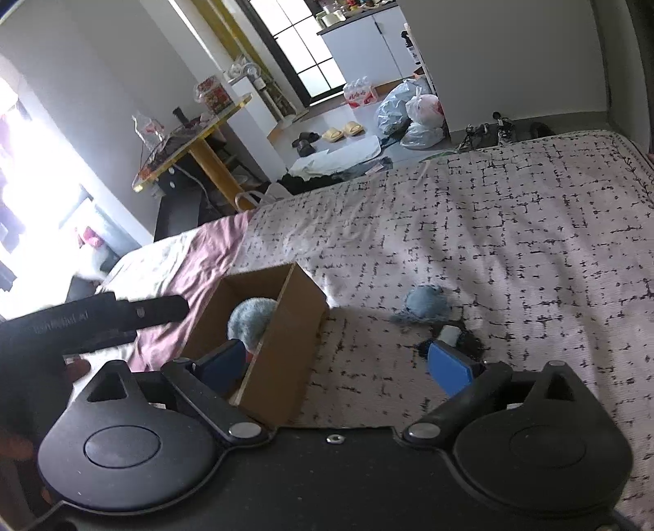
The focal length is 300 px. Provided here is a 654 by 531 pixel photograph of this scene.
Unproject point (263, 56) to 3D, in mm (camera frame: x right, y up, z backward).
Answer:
(-757, 2226, -2555)

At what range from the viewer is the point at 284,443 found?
0.053m

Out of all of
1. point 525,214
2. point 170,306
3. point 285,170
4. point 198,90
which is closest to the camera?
point 170,306

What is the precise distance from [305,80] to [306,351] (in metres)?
3.203

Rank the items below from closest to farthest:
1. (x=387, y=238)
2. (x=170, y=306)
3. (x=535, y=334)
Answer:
1. (x=170, y=306)
2. (x=535, y=334)
3. (x=387, y=238)

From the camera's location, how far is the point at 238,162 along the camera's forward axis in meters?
1.608

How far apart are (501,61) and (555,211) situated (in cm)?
111.1

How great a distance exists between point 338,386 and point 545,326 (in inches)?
9.42

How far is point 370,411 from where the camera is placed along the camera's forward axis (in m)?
0.292

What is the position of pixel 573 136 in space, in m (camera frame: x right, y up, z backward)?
(0.425, 0.239, -0.382)

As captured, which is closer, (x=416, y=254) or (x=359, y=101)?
(x=416, y=254)

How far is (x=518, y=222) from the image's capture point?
14.12 inches

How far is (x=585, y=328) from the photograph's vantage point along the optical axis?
0.229 metres

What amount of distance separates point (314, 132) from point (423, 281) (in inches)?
89.92

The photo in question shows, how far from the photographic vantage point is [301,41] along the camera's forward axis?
2.395m

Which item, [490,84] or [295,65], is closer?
[490,84]

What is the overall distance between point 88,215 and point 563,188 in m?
2.774

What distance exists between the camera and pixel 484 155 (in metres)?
0.475

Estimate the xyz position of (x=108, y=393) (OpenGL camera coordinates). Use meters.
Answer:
(-0.066, -0.036, -0.065)

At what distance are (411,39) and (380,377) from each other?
1.563 m

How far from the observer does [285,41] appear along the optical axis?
2415 mm

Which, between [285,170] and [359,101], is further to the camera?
[359,101]

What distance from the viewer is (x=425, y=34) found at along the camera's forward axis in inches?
37.83
